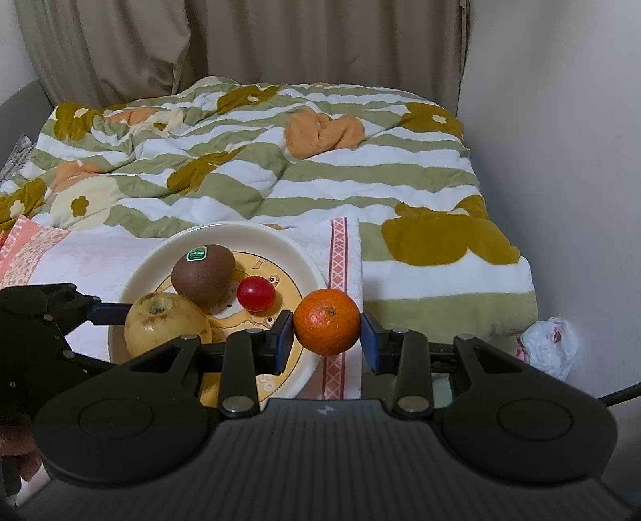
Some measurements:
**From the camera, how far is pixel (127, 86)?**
Approximately 102.9 cm.

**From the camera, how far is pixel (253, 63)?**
Approximately 113.3 cm.

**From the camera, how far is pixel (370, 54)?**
Approximately 106.3 cm.

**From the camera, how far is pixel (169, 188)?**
Approximately 66.6 cm.

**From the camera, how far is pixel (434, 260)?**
Approximately 41.1 cm.

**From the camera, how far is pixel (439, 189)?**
Approximately 62.7 cm.

